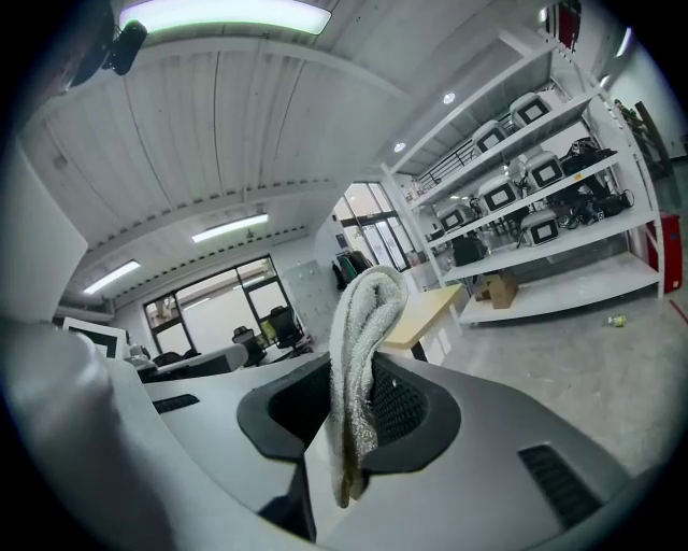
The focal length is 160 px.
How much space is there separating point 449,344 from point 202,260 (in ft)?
15.476

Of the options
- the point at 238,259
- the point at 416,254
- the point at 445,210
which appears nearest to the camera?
the point at 445,210

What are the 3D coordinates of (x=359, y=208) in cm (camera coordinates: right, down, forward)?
(30.5, -258.3, 603.3)

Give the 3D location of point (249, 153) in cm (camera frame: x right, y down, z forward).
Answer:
(-119.2, -142.2, 145.5)

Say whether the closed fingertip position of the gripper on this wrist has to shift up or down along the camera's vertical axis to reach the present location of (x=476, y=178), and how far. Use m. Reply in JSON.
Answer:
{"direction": "up", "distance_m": 1.057}

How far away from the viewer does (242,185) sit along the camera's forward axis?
1.863 meters

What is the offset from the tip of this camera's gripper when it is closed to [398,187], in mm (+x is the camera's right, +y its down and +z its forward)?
(474, -926, 1379)

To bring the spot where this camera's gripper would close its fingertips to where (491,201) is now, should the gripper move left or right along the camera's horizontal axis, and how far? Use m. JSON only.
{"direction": "right", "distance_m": 1.104}

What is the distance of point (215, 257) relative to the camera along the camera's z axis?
3074mm

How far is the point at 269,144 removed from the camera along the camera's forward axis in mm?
1486

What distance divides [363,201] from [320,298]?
14.724ft

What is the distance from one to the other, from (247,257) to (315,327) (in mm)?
2453

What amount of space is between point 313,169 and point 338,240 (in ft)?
8.754

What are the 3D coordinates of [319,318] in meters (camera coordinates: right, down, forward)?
(-0.738, 1.001, 3.649)

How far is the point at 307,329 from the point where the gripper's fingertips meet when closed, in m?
3.718

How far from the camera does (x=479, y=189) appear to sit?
3.355 feet

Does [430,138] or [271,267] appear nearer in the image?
[430,138]

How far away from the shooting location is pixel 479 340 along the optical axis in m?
1.221

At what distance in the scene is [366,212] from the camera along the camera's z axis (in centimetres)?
613.4

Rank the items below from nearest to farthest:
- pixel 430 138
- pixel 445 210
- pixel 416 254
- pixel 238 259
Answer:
pixel 430 138 < pixel 445 210 < pixel 238 259 < pixel 416 254

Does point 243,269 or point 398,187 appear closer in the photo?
point 398,187

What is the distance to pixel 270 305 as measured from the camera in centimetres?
378.5

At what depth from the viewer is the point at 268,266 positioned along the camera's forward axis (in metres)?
3.969

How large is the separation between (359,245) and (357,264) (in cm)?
127.4

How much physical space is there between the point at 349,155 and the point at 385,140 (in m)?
0.696

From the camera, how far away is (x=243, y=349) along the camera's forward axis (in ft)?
0.518
